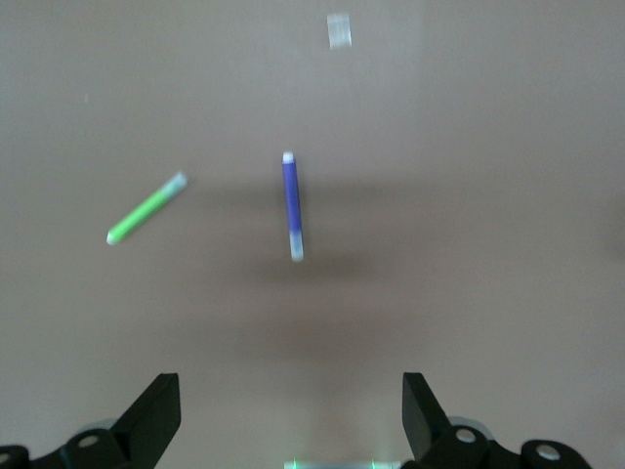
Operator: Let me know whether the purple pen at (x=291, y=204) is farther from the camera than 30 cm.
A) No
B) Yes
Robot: B
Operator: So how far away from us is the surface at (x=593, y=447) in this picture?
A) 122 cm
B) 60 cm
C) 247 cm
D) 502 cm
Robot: B
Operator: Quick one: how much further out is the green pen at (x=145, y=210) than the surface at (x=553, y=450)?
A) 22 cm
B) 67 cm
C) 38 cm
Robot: C
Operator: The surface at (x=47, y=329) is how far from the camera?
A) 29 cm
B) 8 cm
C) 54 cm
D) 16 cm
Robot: C
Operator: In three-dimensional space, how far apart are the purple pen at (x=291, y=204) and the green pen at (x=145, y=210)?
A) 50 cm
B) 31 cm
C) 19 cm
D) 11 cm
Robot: C
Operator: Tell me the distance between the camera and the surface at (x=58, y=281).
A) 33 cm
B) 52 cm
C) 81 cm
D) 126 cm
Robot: B
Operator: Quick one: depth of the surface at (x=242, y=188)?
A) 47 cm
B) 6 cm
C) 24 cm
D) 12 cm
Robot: A
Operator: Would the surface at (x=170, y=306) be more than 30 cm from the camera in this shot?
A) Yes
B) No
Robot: A
